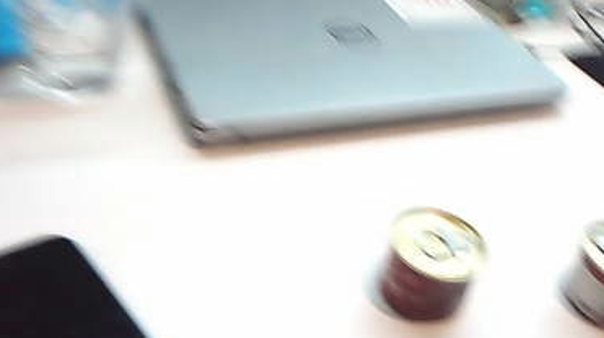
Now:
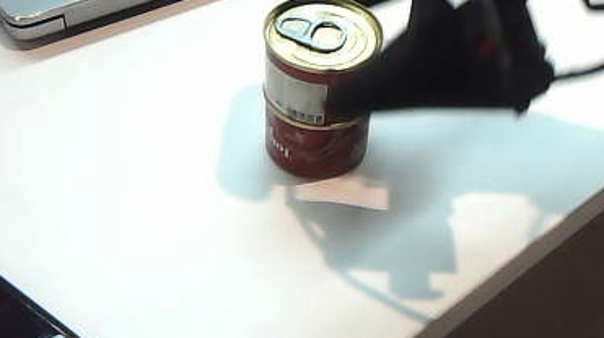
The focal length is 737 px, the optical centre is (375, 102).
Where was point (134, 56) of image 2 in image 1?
[285, 175]
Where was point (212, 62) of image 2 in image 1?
[347, 197]
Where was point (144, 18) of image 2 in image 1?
[298, 145]
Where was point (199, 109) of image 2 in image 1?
[330, 235]
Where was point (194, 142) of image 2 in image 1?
[321, 263]
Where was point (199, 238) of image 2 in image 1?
out of view
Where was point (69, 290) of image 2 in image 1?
out of view
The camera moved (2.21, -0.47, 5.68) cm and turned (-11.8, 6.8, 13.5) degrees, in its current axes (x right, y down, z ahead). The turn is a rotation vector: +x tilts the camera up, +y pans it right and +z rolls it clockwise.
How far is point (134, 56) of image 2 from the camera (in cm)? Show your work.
In image 1: (285, 175)
Lens distortion: small
Corrected for the turn = (285, 175) rotated by (11.8, -6.8, -13.5) degrees = (197, 54)
Shift in x = 197 - 134 = 63 px
Pixels from centre = 197 - 375 = -178 px
Depth = (focal length × move right - pixels from centre × move ahead) / shift = (737 × 2.21 - (-178) × 5.68) / 63 = (1628.77 - (-1011.04)) / 63 = 2639.81 / 63 = 41.9 cm
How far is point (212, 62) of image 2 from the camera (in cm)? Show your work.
In image 1: (347, 197)
Lens distortion: small
Corrected for the turn = (347, 197) rotated by (11.8, -6.8, -13.5) degrees = (265, 60)
Shift in x = 265 - 212 = 53 px
Pixels from centre = 265 - 375 = -110 px
Depth = (focal length × move right - pixels from centre × move ahead) / shift = (737 × 2.21 - (-110) × 5.68) / 53 = (1628.77 - (-624.8)) / 53 = 2253.57 / 53 = 42.5 cm
